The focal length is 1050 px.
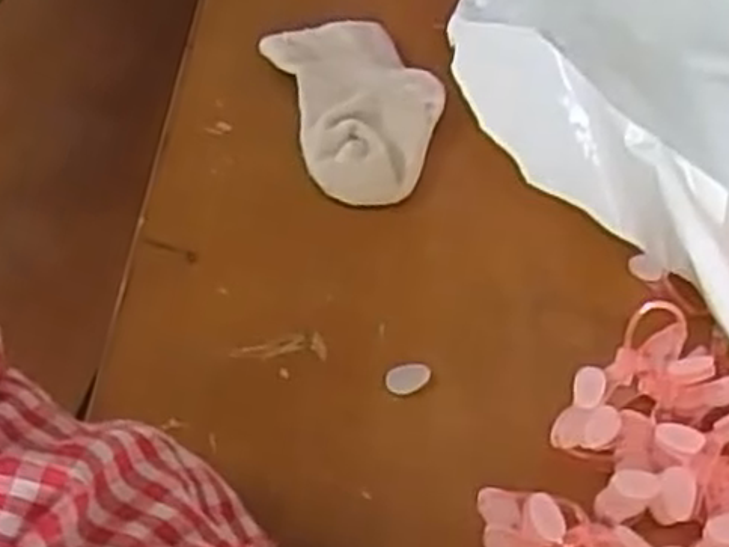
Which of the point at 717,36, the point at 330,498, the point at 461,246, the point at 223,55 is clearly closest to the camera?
the point at 717,36

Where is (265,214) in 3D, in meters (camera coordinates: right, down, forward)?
(-0.041, -0.024, 0.433)

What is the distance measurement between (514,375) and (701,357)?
0.224ft

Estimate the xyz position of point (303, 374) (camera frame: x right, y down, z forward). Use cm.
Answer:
(-2.2, 3.7, 38.6)

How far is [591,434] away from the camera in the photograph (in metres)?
0.35

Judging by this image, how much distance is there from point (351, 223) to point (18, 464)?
0.21 m

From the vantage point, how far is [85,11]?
917mm

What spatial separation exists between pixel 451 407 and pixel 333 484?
0.181 ft

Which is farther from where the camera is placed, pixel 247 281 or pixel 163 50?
pixel 163 50

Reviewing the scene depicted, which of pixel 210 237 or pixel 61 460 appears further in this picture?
pixel 210 237

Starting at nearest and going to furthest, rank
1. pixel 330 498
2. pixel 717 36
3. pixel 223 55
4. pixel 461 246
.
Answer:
pixel 717 36, pixel 330 498, pixel 461 246, pixel 223 55

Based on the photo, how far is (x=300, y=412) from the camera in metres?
0.37

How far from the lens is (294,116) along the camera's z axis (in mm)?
479

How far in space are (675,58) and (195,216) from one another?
0.21 m

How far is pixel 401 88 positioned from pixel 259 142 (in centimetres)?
7.5

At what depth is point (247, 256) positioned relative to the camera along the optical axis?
0.41 meters

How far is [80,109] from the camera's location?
0.87 m

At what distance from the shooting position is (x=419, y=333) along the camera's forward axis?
1.322 feet

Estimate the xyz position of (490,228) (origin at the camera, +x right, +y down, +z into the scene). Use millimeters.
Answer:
(54, -19, 449)

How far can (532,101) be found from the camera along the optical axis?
0.38 meters

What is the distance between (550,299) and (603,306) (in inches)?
0.83

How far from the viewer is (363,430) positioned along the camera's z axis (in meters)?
0.37

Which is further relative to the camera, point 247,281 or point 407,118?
point 407,118
